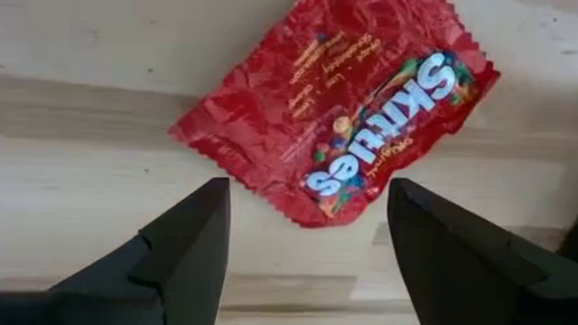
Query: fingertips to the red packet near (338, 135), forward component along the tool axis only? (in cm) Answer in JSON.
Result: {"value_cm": 2.9}
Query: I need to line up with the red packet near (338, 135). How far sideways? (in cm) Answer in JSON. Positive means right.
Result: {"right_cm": 0.7}
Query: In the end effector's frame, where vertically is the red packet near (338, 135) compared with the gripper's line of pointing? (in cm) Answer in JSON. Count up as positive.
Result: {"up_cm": 0.7}
